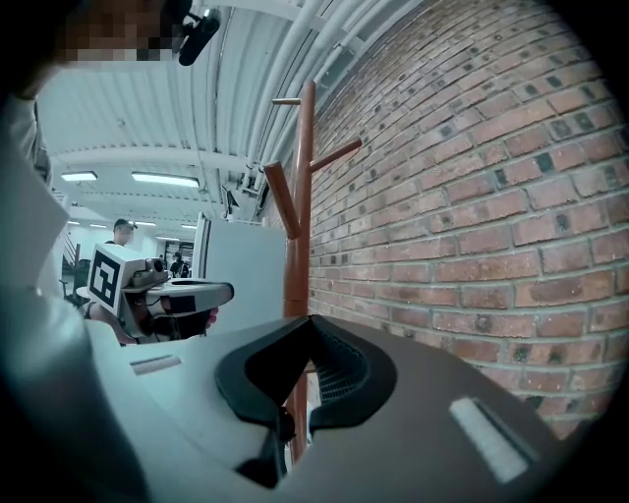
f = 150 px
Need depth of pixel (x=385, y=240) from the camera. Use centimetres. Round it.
~43 centimetres
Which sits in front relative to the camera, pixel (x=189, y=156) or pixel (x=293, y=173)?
pixel (x=293, y=173)
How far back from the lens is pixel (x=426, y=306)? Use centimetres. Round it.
~30 centimetres
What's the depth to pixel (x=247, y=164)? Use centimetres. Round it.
~157 centimetres
